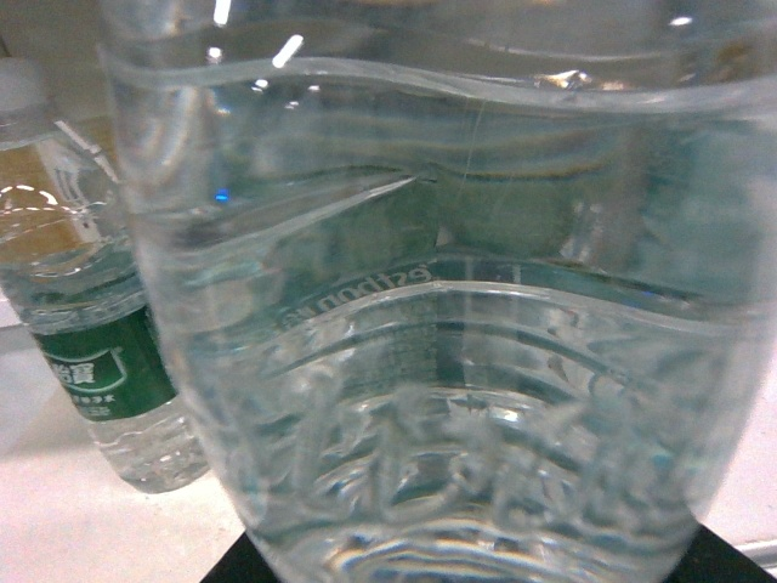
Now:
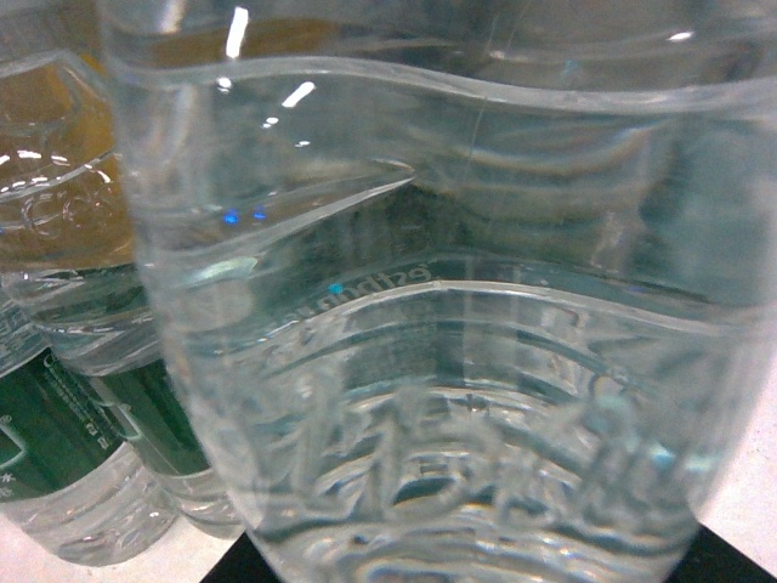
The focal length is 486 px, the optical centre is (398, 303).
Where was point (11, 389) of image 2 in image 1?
[125, 329]
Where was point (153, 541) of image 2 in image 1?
[196, 477]
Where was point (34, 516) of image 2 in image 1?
[119, 437]
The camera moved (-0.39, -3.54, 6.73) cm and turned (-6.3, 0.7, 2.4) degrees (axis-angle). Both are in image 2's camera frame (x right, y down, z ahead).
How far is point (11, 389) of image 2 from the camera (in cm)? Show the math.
Same point in image 1: (125, 329)
Lens distortion: small
Corrected for the turn = (125, 329) rotated by (6.3, -0.7, -2.4) degrees = (118, 287)
Disparity in x = 118 - 11 = 107 px
Pixels from centre = 118 - 398 = -280 px
Depth = (focal length * move right - pixels from centre * move ahead) / disparity = (486 * (-0.39) - (-280) * 6.73) / 107 = (-189.54 - (-1884.4)) / 107 = 1694.86 / 107 = 15.8 cm
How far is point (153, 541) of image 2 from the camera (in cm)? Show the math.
Same point in image 1: (196, 477)
Lens distortion: small
Corrected for the turn = (196, 477) rotated by (6.3, -0.7, -2.4) degrees = (202, 428)
Disparity in y = 428 - 541 = -113 px
Pixels from centre = 428 - 303 = 125 px
Depth = (focal length * move down - pixels from centre * move ahead) / disparity = (486 * (-3.54) - 125 * 6.73) / (-113) = (-1720.44 - 841.25) / (-113) = -2561.69 / (-113) = 22.7 cm
